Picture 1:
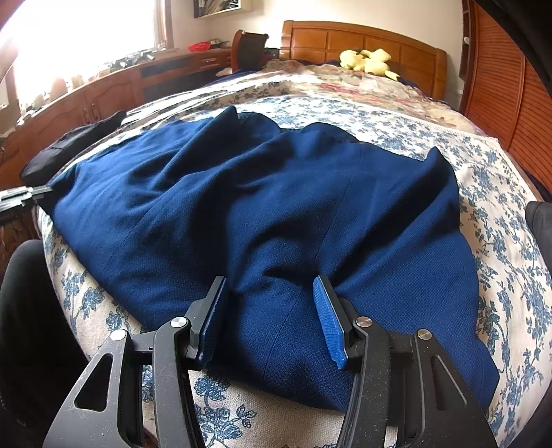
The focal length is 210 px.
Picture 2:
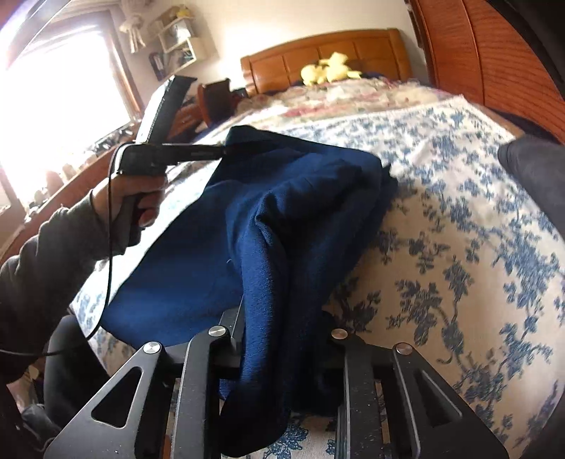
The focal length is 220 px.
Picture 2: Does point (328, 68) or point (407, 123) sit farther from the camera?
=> point (328, 68)
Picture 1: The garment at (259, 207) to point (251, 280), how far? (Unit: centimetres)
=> 6.0
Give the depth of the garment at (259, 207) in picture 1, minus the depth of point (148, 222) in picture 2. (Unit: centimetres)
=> -6.7
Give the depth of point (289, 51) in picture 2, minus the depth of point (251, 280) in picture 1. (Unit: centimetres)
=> 124.6
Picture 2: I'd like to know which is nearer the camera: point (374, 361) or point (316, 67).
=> point (374, 361)
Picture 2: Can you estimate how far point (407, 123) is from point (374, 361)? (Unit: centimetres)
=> 58.3
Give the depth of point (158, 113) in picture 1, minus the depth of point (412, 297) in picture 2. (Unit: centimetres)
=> 38.3
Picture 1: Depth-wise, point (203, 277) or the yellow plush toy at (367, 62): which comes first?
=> point (203, 277)
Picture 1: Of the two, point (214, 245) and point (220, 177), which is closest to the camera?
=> point (214, 245)
